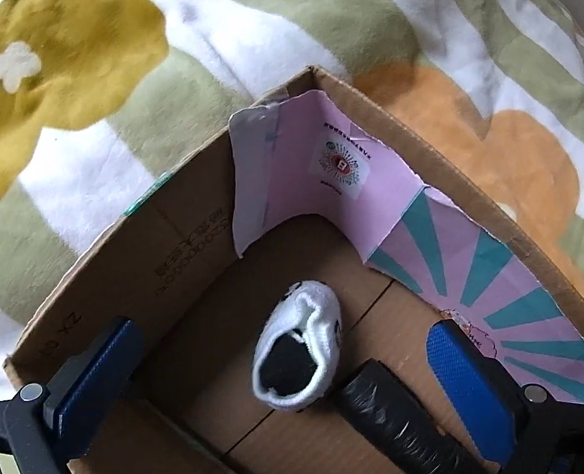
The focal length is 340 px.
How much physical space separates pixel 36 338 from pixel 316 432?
153mm

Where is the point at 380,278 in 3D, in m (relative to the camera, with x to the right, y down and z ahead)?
(0.053, 0.025, 0.200)

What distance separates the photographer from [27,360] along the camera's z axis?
9.3 centimetres

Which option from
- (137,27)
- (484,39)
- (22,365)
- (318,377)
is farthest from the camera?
(484,39)

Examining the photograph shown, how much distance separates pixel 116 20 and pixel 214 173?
0.642ft

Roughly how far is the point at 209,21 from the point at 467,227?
20.7 centimetres

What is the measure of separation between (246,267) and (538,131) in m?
0.27

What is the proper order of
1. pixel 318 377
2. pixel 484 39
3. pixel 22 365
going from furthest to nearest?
pixel 484 39
pixel 318 377
pixel 22 365

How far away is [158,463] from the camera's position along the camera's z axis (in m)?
0.12

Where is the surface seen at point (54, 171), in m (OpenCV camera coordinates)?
(-0.140, -0.037, 0.162)

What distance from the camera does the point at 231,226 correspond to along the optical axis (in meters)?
0.16

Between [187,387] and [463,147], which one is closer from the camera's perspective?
[187,387]

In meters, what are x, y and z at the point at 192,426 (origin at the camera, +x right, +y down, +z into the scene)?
(-0.056, 0.110, 0.168)

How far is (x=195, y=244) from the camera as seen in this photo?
147 mm

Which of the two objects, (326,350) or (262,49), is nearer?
(326,350)

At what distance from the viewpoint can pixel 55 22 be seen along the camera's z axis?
19.1 centimetres

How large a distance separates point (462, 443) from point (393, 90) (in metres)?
0.25

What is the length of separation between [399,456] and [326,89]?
0.626 feet

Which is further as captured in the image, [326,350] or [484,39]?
[484,39]

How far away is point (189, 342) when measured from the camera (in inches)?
7.09

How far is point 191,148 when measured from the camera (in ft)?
0.60

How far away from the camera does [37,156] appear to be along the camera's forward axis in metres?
0.16

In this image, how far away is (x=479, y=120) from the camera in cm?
23.2
